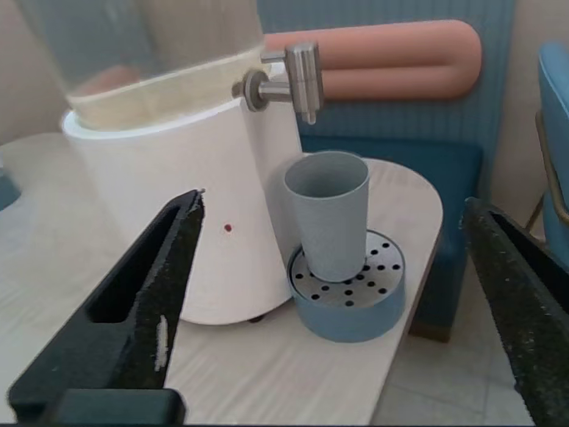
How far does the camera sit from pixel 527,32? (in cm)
101.2 centimetres from the camera.
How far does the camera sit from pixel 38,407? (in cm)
6.4 centimetres from the camera.
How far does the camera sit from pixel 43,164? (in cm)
98.2 centimetres from the camera.
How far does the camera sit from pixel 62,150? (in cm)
103.0 centimetres from the camera.
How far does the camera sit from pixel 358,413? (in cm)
33.4 centimetres from the camera.
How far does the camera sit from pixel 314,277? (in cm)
40.7 centimetres from the camera.
